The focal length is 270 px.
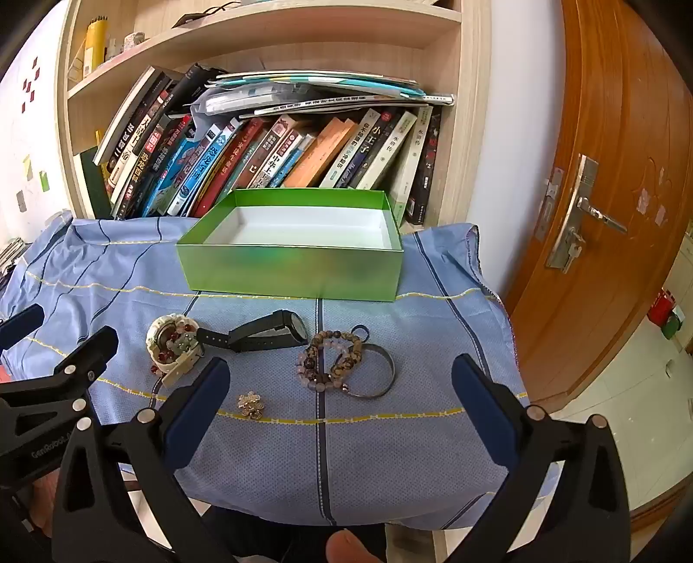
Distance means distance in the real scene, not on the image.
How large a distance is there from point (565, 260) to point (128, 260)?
2.560 ft

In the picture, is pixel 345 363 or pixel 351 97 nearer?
pixel 345 363

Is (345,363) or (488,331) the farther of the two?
(488,331)

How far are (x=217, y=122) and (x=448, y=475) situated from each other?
577 millimetres

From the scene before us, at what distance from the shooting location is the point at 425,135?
0.379 meters

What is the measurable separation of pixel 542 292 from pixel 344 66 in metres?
0.610

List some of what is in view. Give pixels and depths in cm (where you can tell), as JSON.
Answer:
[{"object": "small gold flower brooch", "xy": [249, 404], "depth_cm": 20.0}, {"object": "metal bangle", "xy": [381, 372]}, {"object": "open green box", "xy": [294, 270], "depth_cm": 29.8}, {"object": "black watch", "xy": [264, 335], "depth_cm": 25.9}, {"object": "orange door", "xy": [607, 208]}]

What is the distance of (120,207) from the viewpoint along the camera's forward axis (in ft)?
1.280

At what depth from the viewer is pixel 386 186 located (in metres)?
0.462

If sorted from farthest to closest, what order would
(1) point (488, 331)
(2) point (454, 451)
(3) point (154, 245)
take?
(3) point (154, 245) → (1) point (488, 331) → (2) point (454, 451)

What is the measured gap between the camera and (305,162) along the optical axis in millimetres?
426

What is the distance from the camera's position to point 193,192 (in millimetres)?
438

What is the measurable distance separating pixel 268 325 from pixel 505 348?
0.835 ft

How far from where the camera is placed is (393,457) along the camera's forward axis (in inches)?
6.83

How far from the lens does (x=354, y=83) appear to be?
280mm

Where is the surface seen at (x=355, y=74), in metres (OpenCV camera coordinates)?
(0.017, -0.278, 0.277)

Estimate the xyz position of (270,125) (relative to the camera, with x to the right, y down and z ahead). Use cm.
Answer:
(-12.2, -26.6, 38.7)

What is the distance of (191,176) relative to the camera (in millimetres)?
429
